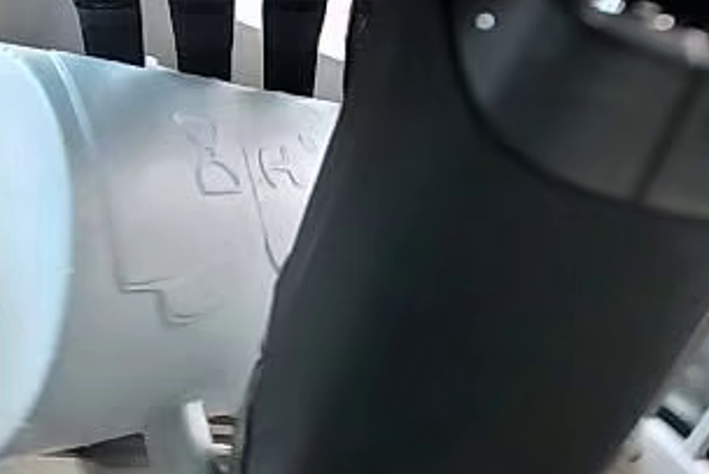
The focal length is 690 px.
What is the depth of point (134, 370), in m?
0.09
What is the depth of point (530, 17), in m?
0.05
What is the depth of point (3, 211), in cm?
9.7
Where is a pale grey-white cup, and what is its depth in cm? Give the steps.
Pixel: (38, 248)
Opposite edges: (45, 450), (123, 66)
Apparent size = √((123 − 45)² + (450 − 66)²) = 392 px
Real size ≈ 5.3 cm
Distance from the camera = focal length × real size / apparent size = 690 × 5.3 / 392 = 9.3 cm
